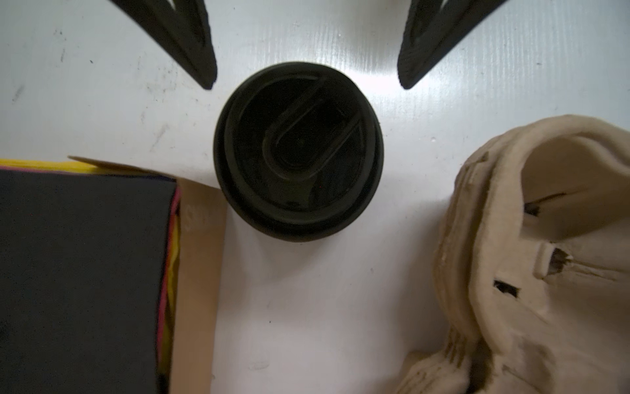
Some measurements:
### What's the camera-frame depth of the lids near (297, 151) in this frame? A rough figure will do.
10 cm.

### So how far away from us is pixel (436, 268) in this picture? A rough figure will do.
11 cm.

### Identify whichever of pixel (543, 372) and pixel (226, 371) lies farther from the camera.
Pixel (226, 371).

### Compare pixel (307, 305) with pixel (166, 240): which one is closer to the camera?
Pixel (166, 240).

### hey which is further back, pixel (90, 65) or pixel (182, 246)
Pixel (90, 65).

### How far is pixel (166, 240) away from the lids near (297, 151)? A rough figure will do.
7 cm.

